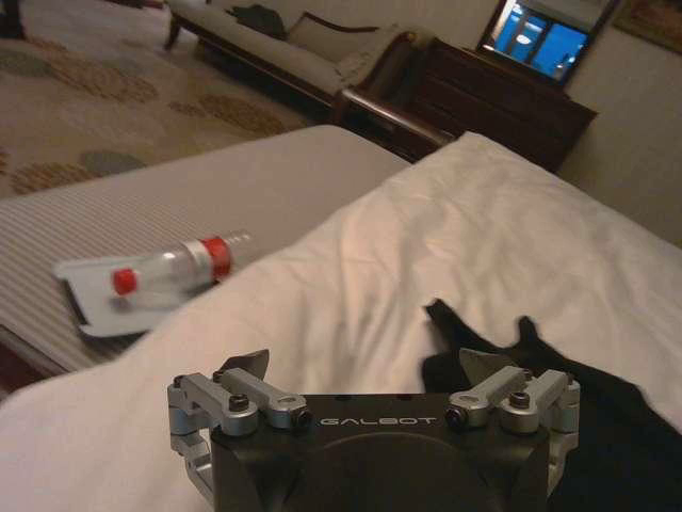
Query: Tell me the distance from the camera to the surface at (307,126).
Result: 9.5 feet
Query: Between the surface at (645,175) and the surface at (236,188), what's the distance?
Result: 10.1 feet
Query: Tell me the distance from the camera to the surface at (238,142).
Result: 7.4 feet
